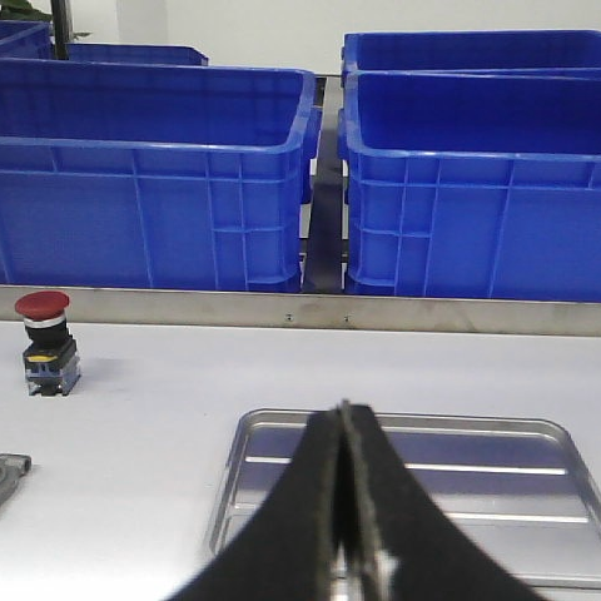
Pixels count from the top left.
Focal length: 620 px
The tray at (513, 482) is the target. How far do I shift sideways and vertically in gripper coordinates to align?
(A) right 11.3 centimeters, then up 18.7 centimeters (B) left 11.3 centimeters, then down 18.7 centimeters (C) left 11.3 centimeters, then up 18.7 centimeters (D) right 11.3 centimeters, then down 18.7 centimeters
D

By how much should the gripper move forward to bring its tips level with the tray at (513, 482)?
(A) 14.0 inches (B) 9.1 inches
B

